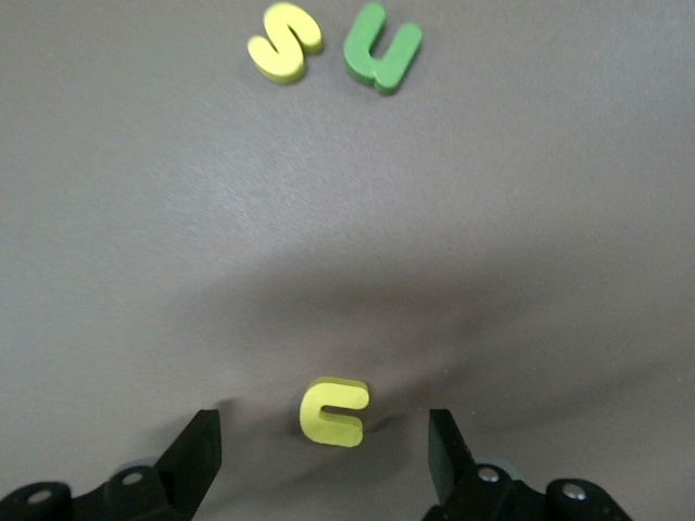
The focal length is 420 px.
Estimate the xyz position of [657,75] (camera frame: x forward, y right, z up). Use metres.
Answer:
(0.156, 0.114, 0.071)

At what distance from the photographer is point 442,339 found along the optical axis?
15.9 cm

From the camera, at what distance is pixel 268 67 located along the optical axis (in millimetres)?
146

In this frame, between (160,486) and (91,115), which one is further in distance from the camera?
(91,115)

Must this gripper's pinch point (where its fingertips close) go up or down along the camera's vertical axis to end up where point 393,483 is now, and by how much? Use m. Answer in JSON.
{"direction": "down", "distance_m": 0.022}

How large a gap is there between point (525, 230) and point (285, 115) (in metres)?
0.099

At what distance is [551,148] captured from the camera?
0.156 m

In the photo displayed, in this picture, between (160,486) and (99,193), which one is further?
(99,193)

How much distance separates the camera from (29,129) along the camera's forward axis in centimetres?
15.2

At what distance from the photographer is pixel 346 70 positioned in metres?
0.153

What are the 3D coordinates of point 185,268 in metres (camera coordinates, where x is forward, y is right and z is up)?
(0.156, -0.061, -0.001)

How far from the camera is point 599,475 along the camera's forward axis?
0.535ft

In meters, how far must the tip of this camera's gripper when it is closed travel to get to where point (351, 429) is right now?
0.015

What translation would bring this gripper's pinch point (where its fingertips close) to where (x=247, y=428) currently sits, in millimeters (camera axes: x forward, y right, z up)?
(-5, -29, 0)

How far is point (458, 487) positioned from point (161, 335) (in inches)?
4.52

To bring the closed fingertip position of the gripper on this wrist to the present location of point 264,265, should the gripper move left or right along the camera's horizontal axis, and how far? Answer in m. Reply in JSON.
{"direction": "left", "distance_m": 0.022}

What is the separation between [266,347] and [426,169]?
0.292 feet

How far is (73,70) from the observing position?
5.95 inches

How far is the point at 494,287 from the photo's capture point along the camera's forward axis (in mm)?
158

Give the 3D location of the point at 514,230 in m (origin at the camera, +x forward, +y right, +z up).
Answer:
(0.157, 0.061, 0.013)

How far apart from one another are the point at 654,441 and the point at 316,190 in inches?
6.40

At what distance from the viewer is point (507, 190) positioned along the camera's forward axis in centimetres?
15.6

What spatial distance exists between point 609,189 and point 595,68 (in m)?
0.045

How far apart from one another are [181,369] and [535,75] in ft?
0.563
